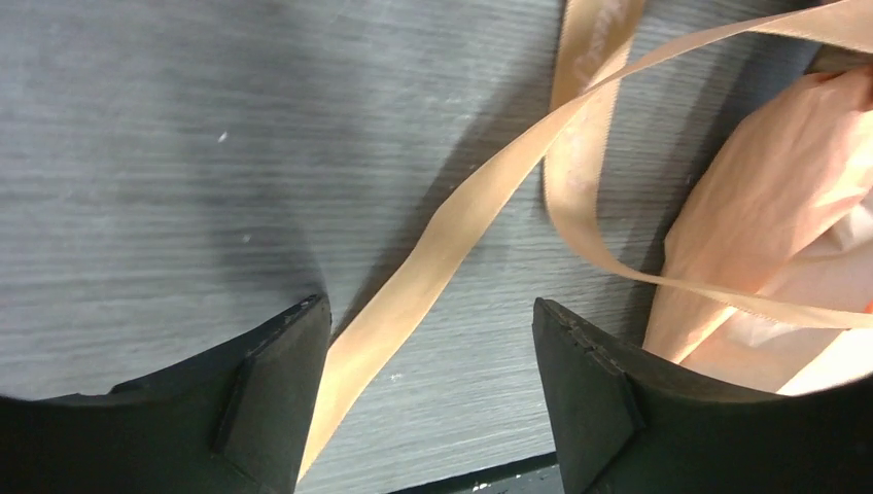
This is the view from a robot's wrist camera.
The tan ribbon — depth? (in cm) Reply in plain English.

Estimated at 15.1 cm.

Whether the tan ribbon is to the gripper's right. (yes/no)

Yes.

